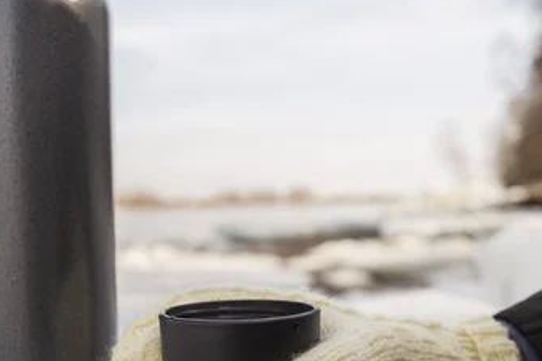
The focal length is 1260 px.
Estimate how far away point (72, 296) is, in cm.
72.5
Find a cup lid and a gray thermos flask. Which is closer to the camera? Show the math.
Cup lid: pixel (235, 339), depth: about 58.3 cm
Gray thermos flask: pixel (35, 211), depth: about 71.4 cm
Comparison: 58.3 < 71.4
Closer: cup lid
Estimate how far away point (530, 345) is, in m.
0.683
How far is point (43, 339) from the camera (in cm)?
71.8
